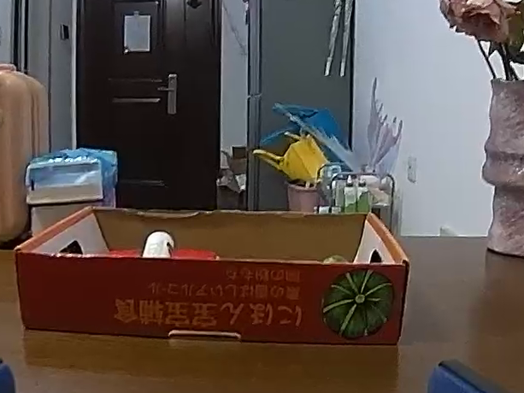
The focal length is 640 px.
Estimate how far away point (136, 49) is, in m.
5.094
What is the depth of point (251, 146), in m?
3.533
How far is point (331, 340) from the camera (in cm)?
51.6
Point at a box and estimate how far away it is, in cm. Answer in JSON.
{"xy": [271, 286], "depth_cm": 51.0}
